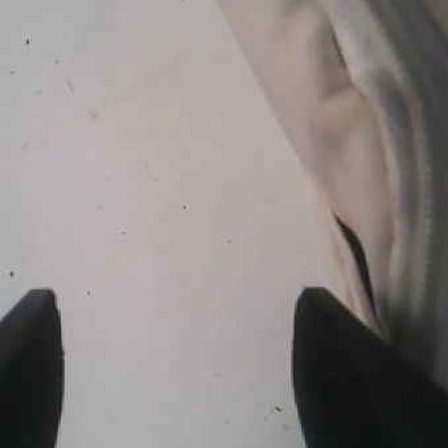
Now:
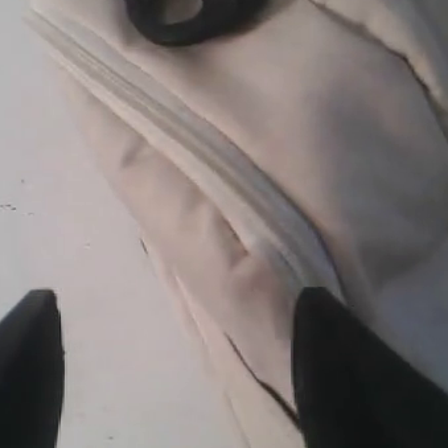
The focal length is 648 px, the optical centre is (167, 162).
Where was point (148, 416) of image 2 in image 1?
[235, 194]
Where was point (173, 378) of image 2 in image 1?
[269, 159]
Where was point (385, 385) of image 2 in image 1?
on the gripper
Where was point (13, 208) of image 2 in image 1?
out of view
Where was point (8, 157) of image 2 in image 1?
out of view
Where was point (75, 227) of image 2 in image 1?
out of view
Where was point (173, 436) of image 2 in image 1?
[260, 218]
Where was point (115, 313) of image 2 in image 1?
[211, 79]
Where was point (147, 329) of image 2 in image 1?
[246, 102]
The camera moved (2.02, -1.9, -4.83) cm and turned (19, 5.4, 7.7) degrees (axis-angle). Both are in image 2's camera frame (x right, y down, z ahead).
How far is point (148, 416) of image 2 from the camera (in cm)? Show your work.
Same point in image 1: (235, 194)
Lens distortion: small
With the camera's turn undone = (235, 194) rotated by (-19, -5.4, -7.7) degrees = (195, 414)
Disparity in x = 195 - 148 = 47 px
Pixels from centre = 195 - 167 = 28 px
Depth = (focal length * move right - pixels from centre * move ahead) / disparity = (648 * 2.02 - 28 * (-4.83)) / 47 = (1308.96 - (-135.24)) / 47 = 1444.2 / 47 = 30.7 cm
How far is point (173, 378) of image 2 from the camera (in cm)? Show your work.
Same point in image 1: (269, 159)
Lens distortion: small
With the camera's turn undone = (269, 159) rotated by (-19, -5.4, -7.7) degrees = (224, 370)
Disparity in x = 224 - 173 = 51 px
Pixels from centre = 224 - 167 = 57 px
Depth = (focal length * move right - pixels from centre * move ahead) / disparity = (648 * 2.02 - 57 * (-4.83)) / 51 = (1308.96 - (-275.31)) / 51 = 1584.27 / 51 = 31.1 cm
